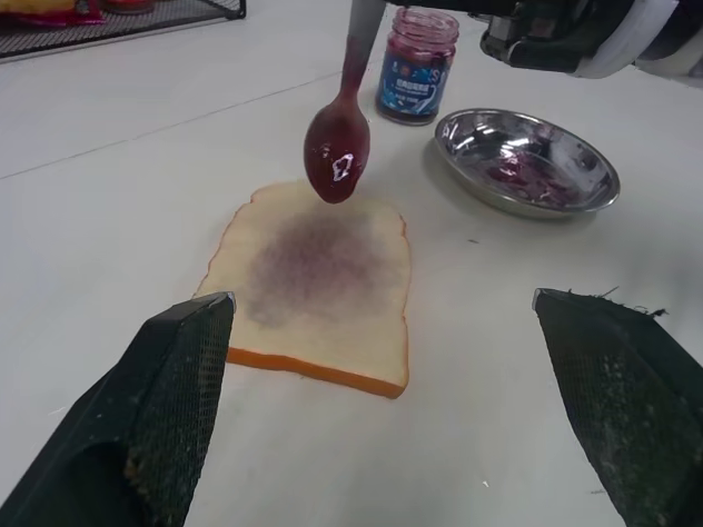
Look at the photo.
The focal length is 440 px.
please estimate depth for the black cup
This image doesn't seem to have a black cup in it.
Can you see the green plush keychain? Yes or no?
No.
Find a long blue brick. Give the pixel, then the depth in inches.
I can't tell, because I don't see any long blue brick.
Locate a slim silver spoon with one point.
[337, 159]
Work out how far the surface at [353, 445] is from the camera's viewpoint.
About 7.2 inches.
